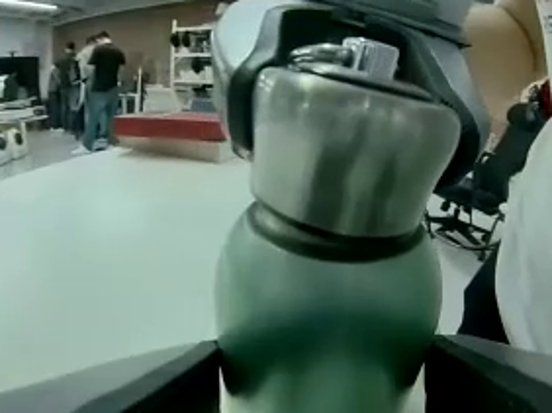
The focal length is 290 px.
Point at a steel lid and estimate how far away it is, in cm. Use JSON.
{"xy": [347, 141], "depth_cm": 6.7}
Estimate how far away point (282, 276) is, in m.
0.08
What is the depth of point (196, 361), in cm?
8.5
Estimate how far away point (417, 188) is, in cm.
7.6
